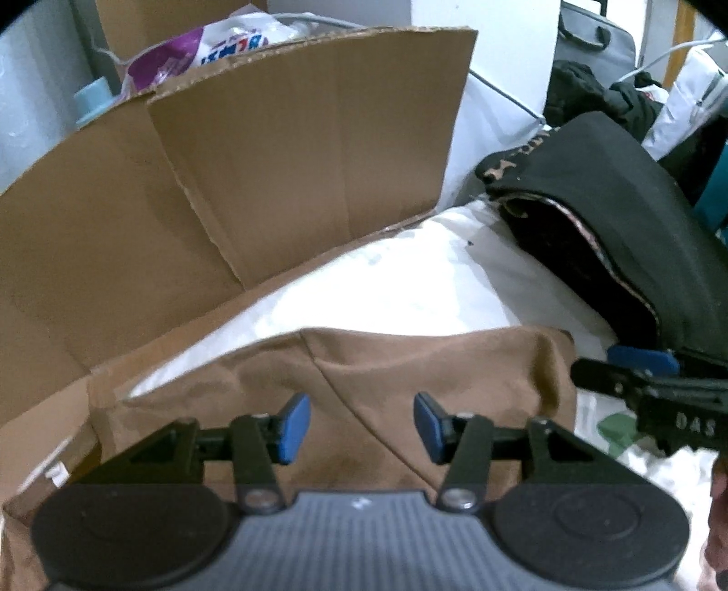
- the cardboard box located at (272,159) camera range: 21.6 centimetres
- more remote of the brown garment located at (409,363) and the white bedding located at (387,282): The white bedding
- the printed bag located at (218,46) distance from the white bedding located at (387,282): 25.5 centimetres
